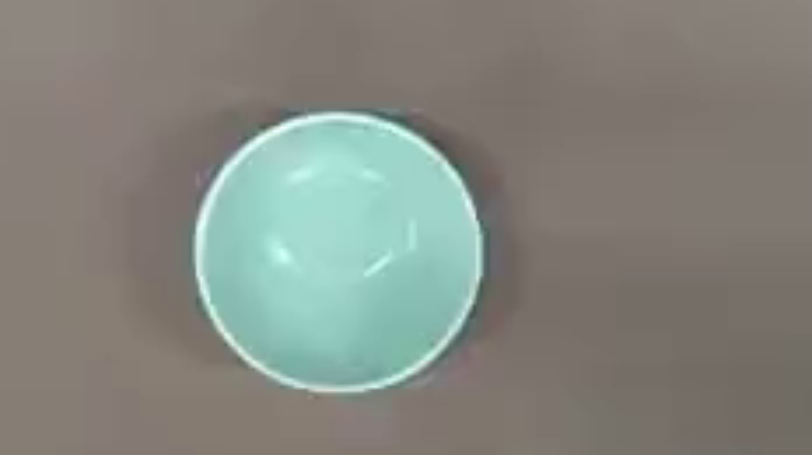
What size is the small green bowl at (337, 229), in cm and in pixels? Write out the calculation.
Actual span ≈ 12.7 cm
Edge pixels: (194, 253), (481, 253)
Span in the image = 481 − 194 = 287 px
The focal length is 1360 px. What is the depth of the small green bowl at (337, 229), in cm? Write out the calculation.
Distance = focal length × actual span / span in the image = 1360 × 12.7 / 287 = 60.2 cm
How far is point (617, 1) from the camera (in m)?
0.61
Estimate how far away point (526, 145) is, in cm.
62.0
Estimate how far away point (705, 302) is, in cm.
62.6
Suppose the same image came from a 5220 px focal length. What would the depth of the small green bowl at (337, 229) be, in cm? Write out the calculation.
Distance = focal length × actual span / span in the image = 5220 × 12.7 / 287 = 231.0 cm
